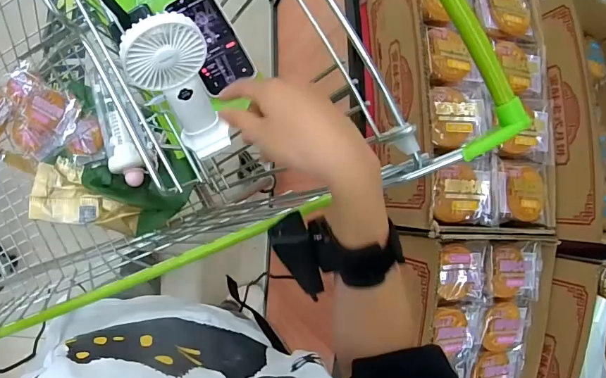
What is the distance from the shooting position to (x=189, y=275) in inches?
47.61

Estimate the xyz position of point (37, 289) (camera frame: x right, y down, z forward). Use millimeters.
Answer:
(-500, 196, 700)

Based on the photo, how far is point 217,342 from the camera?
340 mm

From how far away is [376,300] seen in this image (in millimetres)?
320

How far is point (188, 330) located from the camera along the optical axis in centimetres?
33.7

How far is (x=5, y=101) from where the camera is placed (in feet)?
2.206

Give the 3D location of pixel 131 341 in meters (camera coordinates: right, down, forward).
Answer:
(-0.122, 0.113, 0.286)

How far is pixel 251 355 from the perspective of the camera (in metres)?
0.343

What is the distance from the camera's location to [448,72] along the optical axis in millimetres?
581

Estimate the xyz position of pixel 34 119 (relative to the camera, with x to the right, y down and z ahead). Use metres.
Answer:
(-0.491, -0.140, 0.687)

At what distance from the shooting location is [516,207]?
22.92 inches

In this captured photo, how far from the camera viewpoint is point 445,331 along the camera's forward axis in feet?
1.878
